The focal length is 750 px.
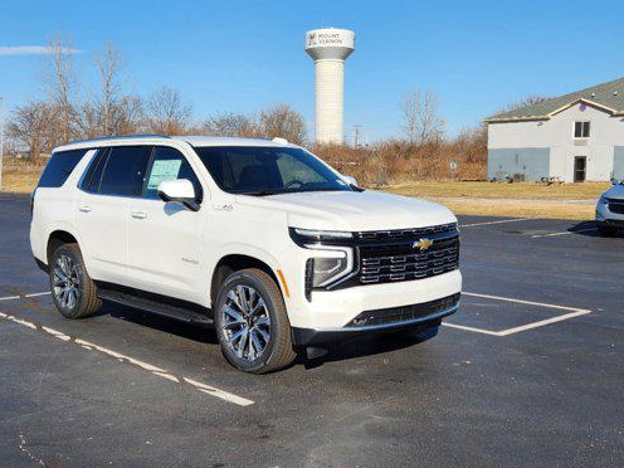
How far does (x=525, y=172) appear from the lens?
64113mm

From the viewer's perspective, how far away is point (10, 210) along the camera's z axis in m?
28.4

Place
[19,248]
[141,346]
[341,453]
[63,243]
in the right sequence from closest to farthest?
[341,453], [141,346], [63,243], [19,248]

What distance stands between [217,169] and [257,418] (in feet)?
8.30

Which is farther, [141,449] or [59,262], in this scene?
[59,262]

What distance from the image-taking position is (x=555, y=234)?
18689mm

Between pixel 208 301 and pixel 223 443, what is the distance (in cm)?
195

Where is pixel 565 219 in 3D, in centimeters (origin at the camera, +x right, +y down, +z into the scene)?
(794, -45, 2376)

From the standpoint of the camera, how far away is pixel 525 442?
480 centimetres

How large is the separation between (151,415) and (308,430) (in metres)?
1.14

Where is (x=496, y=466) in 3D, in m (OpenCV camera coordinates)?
(1.07, 1.35, 4.41)

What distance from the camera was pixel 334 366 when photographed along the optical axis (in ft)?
21.4

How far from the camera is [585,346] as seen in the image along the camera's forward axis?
7.32m

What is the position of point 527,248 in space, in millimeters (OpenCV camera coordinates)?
(4512, 303, 15843)

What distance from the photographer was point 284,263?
18.8 ft

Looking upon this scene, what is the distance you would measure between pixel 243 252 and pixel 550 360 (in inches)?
117

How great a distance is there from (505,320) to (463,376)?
2.46 meters

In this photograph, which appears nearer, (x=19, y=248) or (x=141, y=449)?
(x=141, y=449)

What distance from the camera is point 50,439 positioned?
4.77 metres

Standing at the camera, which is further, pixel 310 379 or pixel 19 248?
pixel 19 248

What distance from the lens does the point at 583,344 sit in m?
7.42

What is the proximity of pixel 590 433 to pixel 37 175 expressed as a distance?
214 feet

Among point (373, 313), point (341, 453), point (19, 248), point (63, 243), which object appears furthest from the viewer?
point (19, 248)
